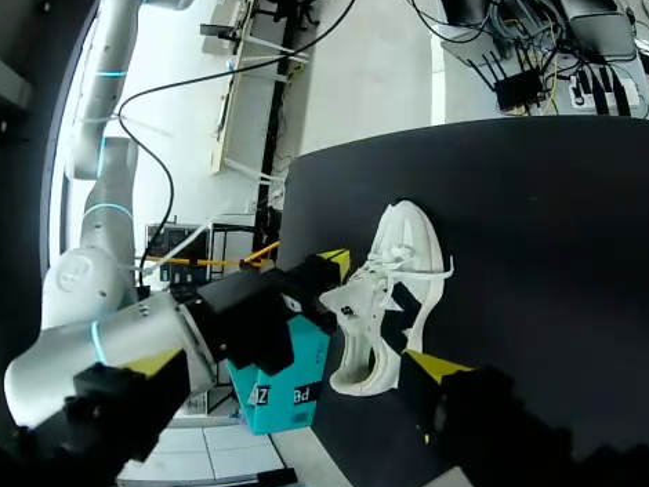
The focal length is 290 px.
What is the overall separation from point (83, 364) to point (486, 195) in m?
0.445

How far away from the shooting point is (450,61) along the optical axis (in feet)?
3.712

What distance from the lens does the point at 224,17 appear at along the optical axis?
256.0cm

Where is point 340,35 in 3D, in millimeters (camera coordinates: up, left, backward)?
(1842, -199, -2096)

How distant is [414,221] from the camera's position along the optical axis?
0.358 m

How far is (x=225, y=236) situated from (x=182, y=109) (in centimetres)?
157.3

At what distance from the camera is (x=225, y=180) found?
3119 mm

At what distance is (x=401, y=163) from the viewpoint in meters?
0.465

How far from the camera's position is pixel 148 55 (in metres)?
2.350

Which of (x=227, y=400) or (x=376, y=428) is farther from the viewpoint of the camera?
(x=227, y=400)

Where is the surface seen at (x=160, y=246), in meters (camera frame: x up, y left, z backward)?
(-0.019, 1.627, -2.581)

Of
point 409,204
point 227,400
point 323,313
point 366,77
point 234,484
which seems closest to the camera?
point 323,313

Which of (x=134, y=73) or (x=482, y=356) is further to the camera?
(x=134, y=73)

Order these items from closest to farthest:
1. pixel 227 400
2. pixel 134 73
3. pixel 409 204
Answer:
pixel 409 204 < pixel 134 73 < pixel 227 400

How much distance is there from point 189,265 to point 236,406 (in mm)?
1924

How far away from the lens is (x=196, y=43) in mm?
2590

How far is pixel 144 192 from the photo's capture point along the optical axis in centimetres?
265.5

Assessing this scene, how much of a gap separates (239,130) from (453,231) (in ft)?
10.695

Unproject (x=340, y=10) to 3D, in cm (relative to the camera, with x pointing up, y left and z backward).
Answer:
(217.6, -22.6, -207.2)

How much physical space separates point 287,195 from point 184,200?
8.130 ft

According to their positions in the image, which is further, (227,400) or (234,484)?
(227,400)

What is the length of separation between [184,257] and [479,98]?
9.000 ft

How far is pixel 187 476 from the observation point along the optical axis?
6.459ft
